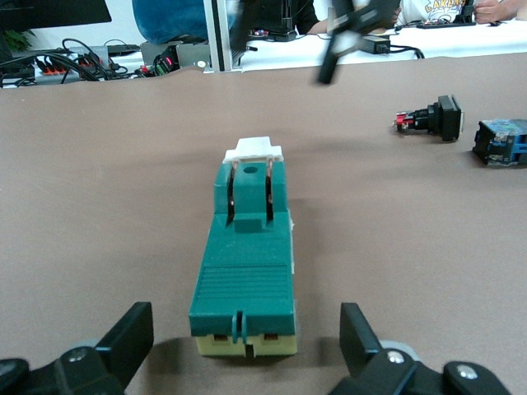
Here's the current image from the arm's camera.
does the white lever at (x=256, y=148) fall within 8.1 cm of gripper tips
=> no
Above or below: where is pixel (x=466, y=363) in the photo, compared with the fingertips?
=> below
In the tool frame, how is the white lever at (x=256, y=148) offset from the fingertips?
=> 0.4 cm to the right, 9.3 cm up, 5.8 cm forward
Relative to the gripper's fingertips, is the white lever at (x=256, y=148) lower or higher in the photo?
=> higher
